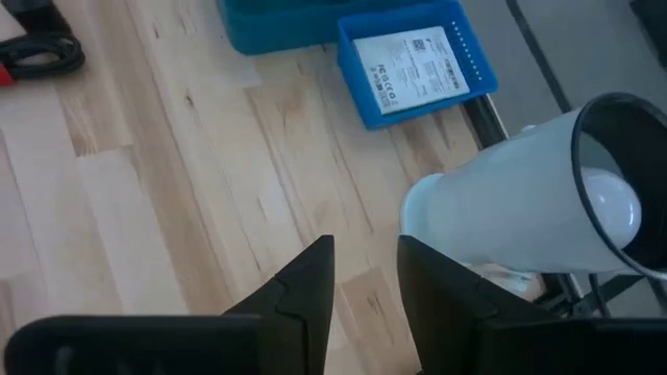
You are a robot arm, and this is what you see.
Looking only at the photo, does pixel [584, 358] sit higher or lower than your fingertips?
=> lower
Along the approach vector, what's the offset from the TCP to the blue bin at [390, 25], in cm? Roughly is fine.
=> 30 centimetres
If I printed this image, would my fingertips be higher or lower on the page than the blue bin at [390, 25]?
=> lower
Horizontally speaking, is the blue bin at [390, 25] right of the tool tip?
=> yes
